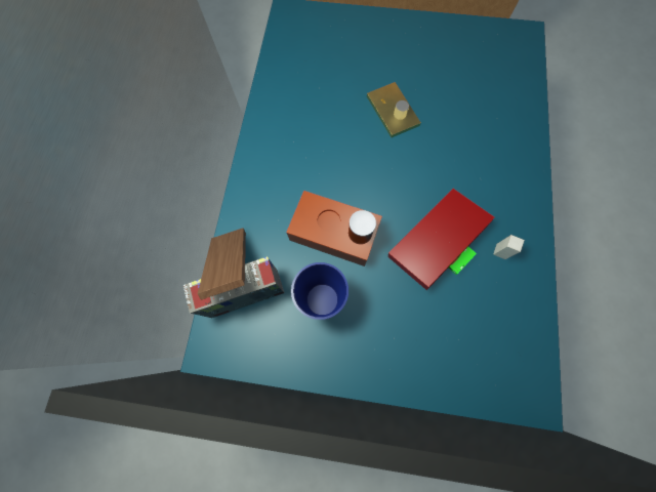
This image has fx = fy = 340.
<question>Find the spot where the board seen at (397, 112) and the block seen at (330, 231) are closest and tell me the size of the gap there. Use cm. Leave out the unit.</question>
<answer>19</answer>
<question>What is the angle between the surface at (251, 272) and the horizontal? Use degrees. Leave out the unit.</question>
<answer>0</answer>
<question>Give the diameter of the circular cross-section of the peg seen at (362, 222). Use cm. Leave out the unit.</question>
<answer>4</answer>
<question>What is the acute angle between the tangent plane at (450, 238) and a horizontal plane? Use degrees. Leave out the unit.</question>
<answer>9</answer>
